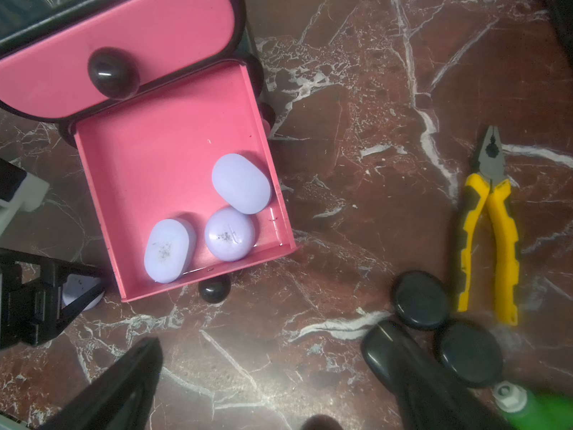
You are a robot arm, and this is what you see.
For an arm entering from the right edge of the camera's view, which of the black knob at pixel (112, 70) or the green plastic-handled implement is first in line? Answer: the green plastic-handled implement
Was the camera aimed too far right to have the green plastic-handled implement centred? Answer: no
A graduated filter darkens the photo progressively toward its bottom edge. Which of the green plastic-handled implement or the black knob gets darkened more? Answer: the green plastic-handled implement
